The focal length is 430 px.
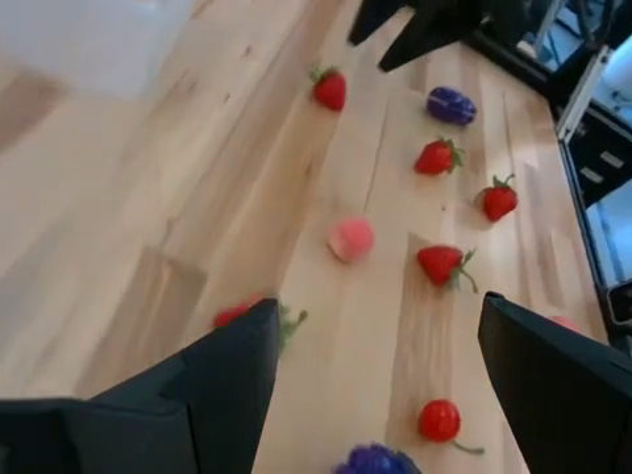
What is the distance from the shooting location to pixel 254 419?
0.085 metres

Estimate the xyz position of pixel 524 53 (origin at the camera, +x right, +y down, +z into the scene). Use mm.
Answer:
(346, -304, 687)

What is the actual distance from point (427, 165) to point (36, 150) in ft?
1.013

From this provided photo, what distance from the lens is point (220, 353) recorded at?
2.93 inches

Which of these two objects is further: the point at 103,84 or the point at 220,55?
the point at 220,55

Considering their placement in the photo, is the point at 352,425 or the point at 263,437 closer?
the point at 263,437

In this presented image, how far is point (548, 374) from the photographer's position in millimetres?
73

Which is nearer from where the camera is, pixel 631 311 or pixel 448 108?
pixel 631 311

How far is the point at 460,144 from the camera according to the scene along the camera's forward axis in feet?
1.563

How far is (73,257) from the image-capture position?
0.232 m

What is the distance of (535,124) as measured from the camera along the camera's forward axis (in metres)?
0.605

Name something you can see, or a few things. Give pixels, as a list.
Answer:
- strawberry [227, 317]

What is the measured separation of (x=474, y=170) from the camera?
0.458 meters

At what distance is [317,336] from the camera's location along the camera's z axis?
26.7 cm

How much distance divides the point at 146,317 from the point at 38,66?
0.190 metres

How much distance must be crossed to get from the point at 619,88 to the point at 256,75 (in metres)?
4.282

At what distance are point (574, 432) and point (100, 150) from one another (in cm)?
28.7

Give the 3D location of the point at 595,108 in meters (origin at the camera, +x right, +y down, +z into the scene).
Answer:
(0.472, -0.217, 0.693)
